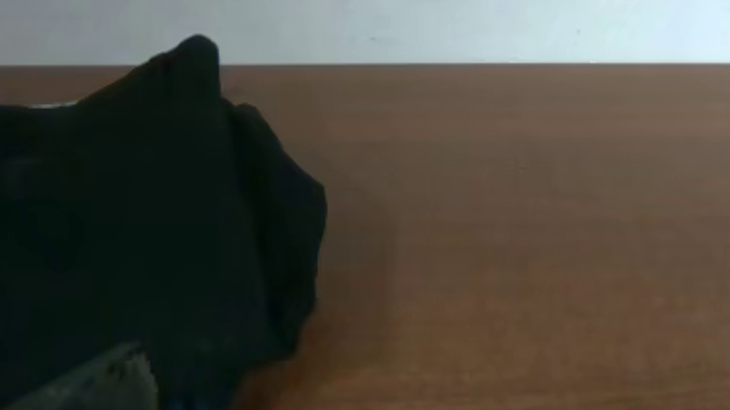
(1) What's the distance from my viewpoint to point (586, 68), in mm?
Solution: about 590 millimetres
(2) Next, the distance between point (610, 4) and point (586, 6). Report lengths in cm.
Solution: about 2.3 centimetres
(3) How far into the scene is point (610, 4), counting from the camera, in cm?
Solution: about 56.4 centimetres
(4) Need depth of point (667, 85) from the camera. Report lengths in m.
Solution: about 0.549 metres
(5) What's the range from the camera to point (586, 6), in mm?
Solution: about 567 millimetres
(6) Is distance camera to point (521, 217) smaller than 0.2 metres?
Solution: no
